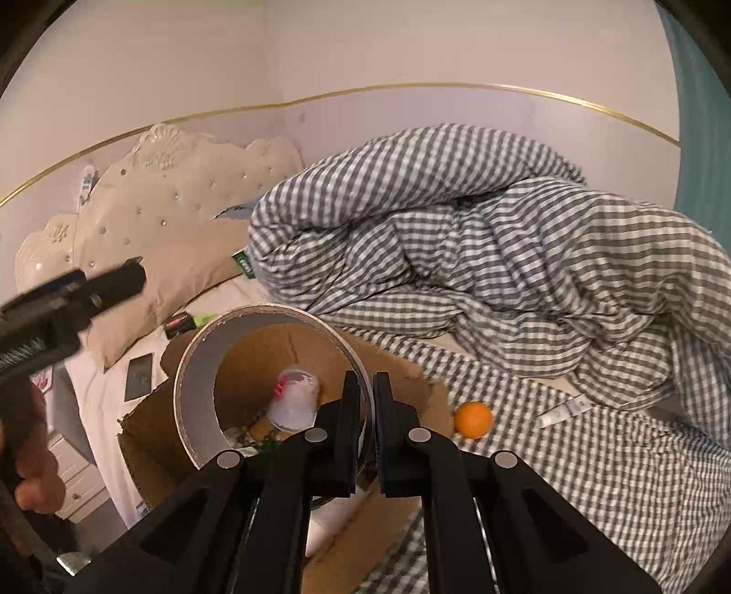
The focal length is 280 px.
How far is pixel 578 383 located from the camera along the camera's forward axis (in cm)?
38.5

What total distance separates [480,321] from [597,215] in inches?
10.34

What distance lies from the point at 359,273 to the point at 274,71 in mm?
1587

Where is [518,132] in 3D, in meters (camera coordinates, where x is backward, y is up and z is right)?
(-0.881, 0.720, 0.634)

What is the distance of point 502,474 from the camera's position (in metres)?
0.060

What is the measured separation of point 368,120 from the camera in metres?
1.193

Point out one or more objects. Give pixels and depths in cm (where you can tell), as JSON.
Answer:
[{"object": "wide tape roll", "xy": [201, 379]}, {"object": "small tube", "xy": [564, 410], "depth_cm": 34.4}, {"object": "orange ball", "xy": [473, 419], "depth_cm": 34.4}, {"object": "box", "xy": [421, 389], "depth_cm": 28.5}]

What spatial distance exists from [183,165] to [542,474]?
1.485 metres

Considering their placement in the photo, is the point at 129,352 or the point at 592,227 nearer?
the point at 592,227

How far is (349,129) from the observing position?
50.06 inches

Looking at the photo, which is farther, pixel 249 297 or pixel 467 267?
pixel 249 297

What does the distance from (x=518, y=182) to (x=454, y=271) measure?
204 mm

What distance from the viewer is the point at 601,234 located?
0.272m

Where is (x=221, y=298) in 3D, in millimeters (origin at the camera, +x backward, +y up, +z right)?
(-695, 21, -389)

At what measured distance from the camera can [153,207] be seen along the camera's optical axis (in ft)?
2.786

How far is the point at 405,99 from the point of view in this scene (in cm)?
104.3

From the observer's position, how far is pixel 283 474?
0.063 m

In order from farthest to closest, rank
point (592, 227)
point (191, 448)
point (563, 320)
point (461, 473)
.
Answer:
point (563, 320) > point (592, 227) > point (191, 448) > point (461, 473)
